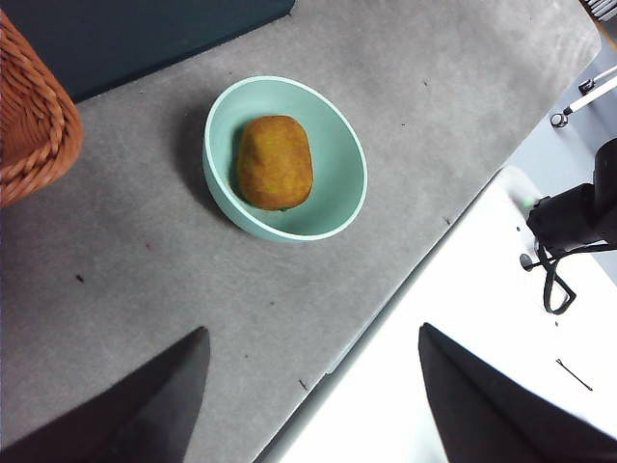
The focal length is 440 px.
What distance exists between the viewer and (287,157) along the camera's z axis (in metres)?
0.303

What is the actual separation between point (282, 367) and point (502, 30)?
1.820ft

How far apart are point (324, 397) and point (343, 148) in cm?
18.5

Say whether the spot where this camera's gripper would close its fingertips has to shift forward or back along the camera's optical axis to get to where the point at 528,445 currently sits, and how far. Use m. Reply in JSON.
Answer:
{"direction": "back", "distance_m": 0.054}

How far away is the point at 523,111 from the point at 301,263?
402mm

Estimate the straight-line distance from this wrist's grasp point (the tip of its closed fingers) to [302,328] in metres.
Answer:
0.201

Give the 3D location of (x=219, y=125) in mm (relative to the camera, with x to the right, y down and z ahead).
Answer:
(-67, -74, 305)

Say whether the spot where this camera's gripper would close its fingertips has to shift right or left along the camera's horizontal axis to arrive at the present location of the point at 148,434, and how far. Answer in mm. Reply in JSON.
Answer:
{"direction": "left", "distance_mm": 34}

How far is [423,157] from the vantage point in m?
0.443

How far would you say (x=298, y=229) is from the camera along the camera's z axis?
0.321 metres

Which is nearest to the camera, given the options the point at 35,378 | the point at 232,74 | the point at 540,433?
the point at 540,433

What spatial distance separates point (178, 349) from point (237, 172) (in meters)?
0.221

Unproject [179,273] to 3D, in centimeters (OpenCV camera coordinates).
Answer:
(-9.0, 2.7, 28.8)

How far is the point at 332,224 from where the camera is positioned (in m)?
0.310

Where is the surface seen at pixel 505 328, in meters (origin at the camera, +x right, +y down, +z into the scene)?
(0.182, 0.093, 0.422)

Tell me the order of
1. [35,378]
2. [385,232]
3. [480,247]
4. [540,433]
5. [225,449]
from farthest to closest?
[480,247], [385,232], [225,449], [35,378], [540,433]

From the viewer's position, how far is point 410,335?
1.196 ft

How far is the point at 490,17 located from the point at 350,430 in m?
0.562

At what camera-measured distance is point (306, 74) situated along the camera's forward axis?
1.314 ft

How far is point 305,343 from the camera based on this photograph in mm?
317

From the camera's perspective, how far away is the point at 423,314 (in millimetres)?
378

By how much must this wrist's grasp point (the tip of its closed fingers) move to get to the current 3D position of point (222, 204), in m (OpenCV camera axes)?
(-0.062, -0.047, 0.160)

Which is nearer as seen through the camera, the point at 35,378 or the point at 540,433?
the point at 540,433

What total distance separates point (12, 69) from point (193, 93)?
133mm

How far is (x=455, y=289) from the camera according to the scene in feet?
1.332

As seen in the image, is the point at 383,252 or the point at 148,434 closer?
the point at 148,434

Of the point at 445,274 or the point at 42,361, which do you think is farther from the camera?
the point at 445,274
